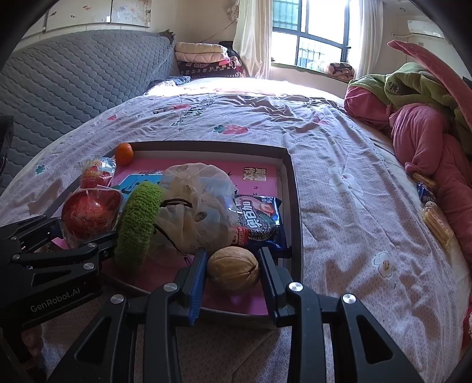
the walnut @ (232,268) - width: 3.0 centimetres.
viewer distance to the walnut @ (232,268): 9.9 centimetres.
